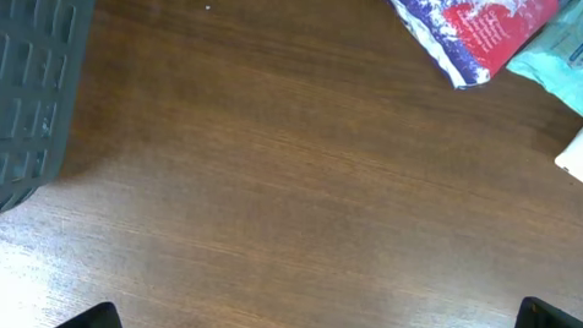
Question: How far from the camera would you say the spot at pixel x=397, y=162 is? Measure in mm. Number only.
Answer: 352

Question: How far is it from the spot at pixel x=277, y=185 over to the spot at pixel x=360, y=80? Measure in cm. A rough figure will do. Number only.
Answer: 12

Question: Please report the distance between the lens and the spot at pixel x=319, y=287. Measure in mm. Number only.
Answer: 363

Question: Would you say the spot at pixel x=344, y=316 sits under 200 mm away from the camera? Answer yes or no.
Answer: No

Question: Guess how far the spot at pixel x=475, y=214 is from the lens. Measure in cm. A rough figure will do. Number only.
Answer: 35

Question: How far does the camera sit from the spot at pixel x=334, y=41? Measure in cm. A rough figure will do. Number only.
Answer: 35

